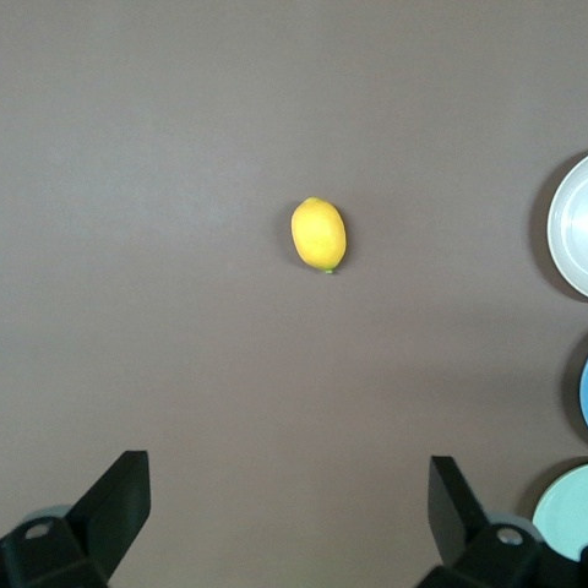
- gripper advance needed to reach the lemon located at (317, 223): 0.391 m.
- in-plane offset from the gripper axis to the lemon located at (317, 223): Right by 0.007 m / up by 0.115 m.
